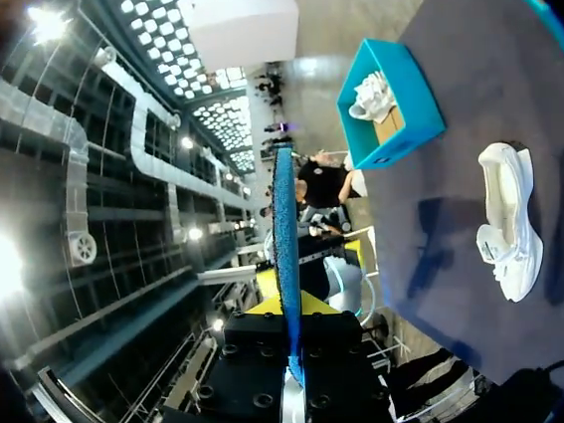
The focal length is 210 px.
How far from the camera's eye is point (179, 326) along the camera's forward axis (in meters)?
5.08

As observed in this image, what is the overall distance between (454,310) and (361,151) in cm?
63.5

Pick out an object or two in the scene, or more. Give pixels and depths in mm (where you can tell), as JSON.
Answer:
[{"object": "insole", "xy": [282, 229], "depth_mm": 84}, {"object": "shoe", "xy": [509, 224]}]

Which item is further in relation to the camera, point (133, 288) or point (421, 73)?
point (133, 288)

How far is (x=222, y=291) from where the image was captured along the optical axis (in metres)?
7.08

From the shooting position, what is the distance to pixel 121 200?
4253 millimetres

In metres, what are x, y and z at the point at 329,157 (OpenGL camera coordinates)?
(0.441, 0.503, -1.877)

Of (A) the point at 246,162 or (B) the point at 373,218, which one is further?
(A) the point at 246,162

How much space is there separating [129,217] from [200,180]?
3.24 m

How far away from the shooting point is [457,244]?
15.63 inches

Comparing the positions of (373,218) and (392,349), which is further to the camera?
(392,349)

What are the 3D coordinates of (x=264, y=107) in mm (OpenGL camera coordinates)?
(-695, 3786, -7009)

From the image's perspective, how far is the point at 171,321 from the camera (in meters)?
4.82

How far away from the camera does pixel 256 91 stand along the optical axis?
677.3cm

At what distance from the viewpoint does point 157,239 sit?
544.5 centimetres

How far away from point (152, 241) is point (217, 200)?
119.72 inches

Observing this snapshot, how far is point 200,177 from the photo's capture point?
7.42 meters

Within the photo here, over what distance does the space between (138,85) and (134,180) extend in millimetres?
2877
